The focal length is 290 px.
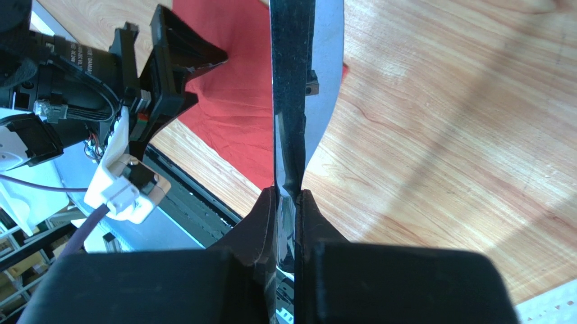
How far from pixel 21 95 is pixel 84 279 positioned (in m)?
0.229

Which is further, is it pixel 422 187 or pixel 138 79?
pixel 422 187

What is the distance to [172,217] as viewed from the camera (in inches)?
22.51

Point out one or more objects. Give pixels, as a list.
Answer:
- thin silver utensil (291,101)

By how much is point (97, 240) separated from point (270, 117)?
0.975 metres

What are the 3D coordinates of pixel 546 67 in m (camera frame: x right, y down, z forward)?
(0.155, -0.056, 0.170)

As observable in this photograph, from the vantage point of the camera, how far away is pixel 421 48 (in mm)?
203

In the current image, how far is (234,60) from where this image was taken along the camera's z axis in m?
0.302

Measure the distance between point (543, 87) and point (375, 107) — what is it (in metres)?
0.105

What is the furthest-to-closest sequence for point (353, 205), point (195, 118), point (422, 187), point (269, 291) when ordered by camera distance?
point (195, 118), point (353, 205), point (422, 187), point (269, 291)

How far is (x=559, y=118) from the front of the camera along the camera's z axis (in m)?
0.178

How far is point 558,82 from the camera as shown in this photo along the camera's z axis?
171 millimetres

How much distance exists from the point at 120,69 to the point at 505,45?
10.29 inches

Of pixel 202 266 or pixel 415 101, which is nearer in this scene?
pixel 202 266

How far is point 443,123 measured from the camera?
0.218 meters

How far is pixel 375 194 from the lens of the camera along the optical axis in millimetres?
283

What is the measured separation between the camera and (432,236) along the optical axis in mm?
270

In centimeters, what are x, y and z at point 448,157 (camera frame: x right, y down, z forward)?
(12.8, -0.3, 22.7)
